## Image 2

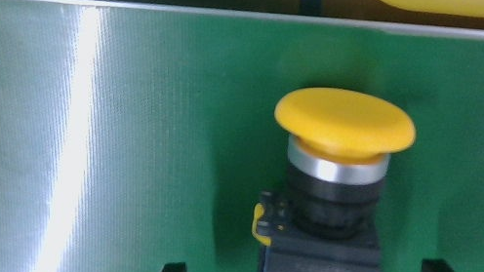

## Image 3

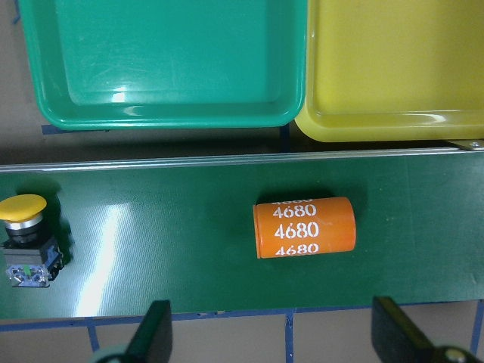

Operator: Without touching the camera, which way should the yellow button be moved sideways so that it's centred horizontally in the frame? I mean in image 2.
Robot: Left.
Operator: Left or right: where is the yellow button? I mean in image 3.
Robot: Left.
